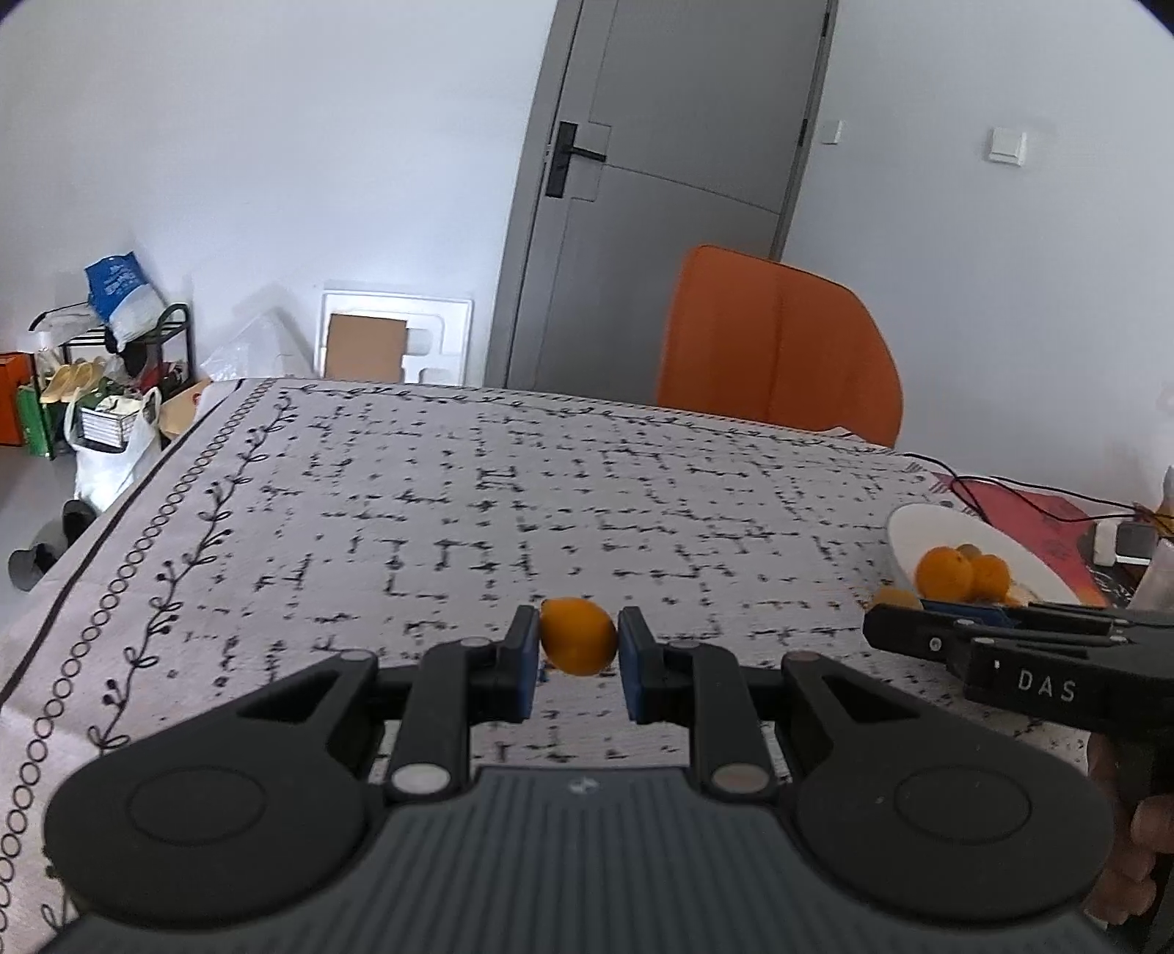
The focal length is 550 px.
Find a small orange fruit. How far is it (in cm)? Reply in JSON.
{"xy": [580, 641], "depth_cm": 13.1}
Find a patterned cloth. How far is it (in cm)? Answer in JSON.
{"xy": [315, 518], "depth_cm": 26.7}
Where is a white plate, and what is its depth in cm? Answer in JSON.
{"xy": [919, 528], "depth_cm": 34.1}
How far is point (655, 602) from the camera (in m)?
0.263
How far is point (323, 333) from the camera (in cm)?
145.3
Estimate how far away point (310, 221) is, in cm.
131.8
